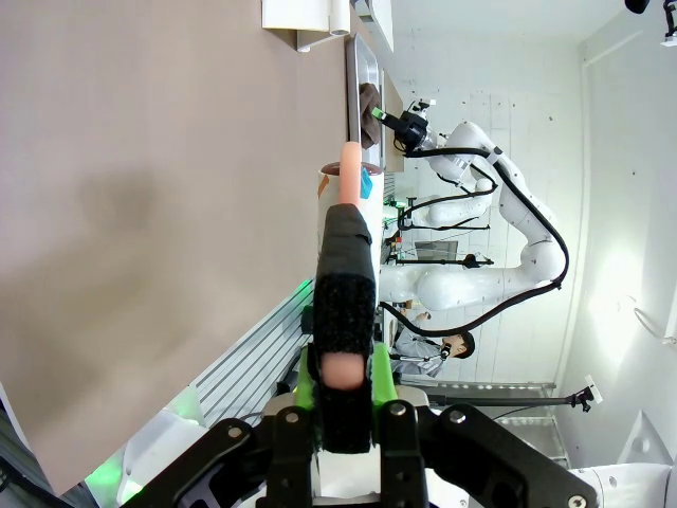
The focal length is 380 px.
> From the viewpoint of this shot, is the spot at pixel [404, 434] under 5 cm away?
no
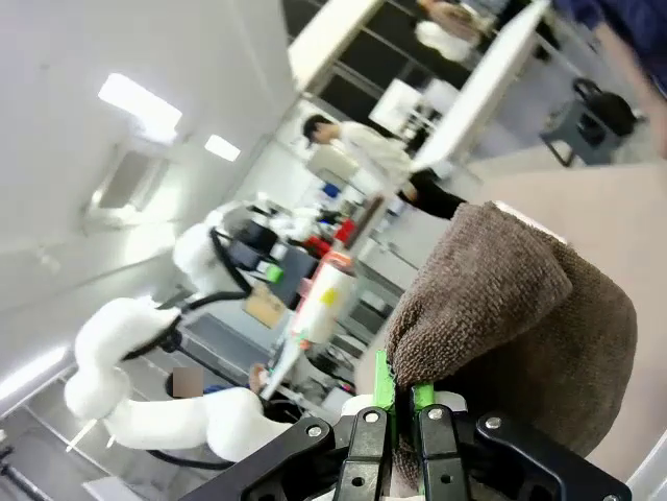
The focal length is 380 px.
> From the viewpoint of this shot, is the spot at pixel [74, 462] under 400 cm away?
yes
